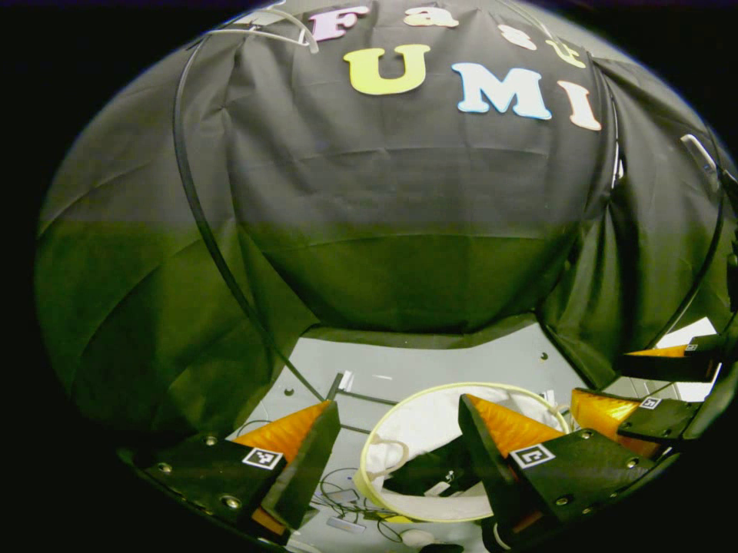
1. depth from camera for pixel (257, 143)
about 68.1cm
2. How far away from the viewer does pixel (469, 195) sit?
about 70.0cm
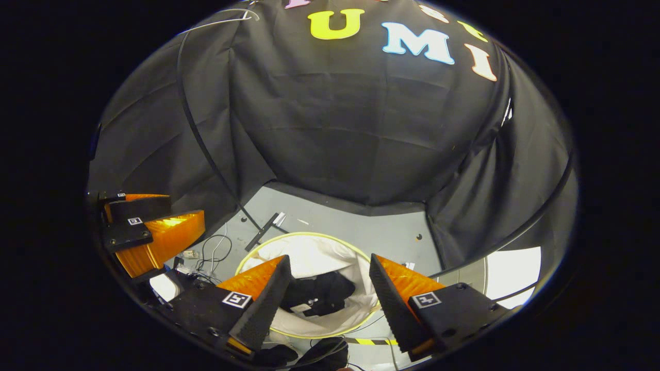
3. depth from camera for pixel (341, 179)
about 95.8cm
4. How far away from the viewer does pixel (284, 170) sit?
about 102.6cm
